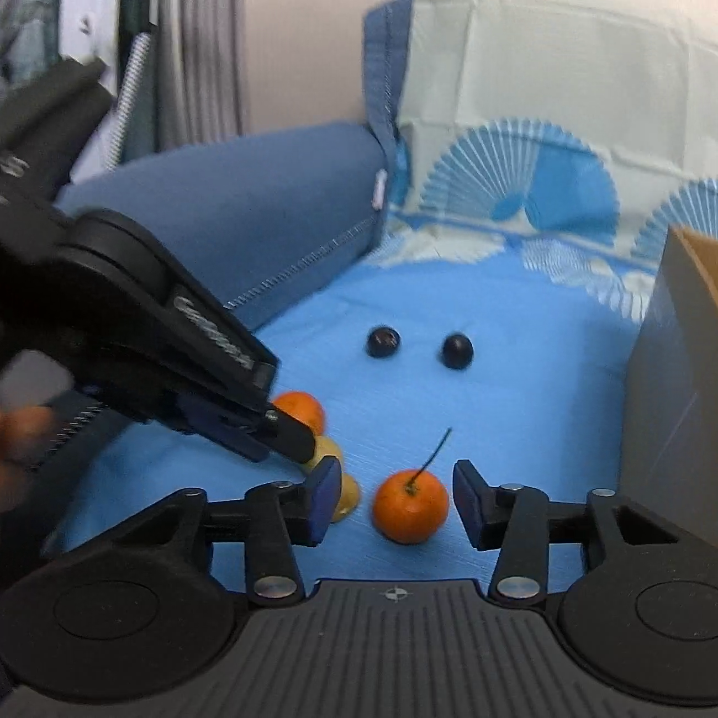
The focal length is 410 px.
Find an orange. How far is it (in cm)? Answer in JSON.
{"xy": [412, 505], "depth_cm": 19.3}
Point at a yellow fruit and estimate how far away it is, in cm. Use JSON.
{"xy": [353, 492], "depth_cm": 20.9}
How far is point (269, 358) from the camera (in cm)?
13.5
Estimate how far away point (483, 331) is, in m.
0.36
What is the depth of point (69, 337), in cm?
10.0
